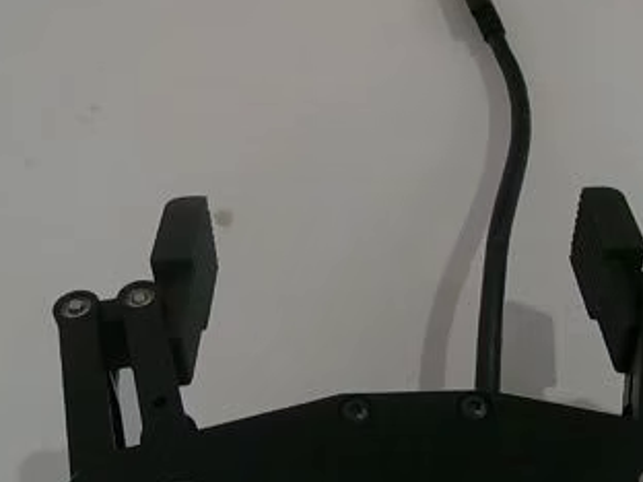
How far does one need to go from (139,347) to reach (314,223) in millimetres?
103

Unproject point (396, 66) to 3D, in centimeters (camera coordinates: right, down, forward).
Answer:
(2.5, -5.7, 26.2)

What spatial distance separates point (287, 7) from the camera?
283 millimetres

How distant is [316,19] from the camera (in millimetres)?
278

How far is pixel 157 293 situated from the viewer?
0.505ft

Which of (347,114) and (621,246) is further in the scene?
(347,114)

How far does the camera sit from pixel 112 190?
0.861 ft

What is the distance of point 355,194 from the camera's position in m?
0.243

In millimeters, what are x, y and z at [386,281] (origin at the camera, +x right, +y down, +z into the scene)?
(18, 11, 228)

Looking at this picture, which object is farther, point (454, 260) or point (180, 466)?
point (454, 260)

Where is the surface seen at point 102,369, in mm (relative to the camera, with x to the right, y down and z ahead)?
(-37, 22, 144)

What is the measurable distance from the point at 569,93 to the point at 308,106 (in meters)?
0.083

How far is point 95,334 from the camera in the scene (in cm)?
14.8

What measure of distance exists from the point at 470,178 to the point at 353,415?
13.4cm

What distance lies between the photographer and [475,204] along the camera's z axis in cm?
23.4

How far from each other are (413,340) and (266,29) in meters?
0.126

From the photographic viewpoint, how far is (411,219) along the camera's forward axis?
0.236 meters

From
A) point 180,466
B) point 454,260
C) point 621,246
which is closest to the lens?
point 180,466

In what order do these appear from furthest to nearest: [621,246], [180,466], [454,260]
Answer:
1. [454,260]
2. [621,246]
3. [180,466]

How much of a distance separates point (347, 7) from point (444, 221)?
0.093 metres

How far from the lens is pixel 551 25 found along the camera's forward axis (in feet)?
0.851

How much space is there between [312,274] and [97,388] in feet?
0.329

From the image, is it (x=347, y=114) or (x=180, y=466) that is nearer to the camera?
(x=180, y=466)
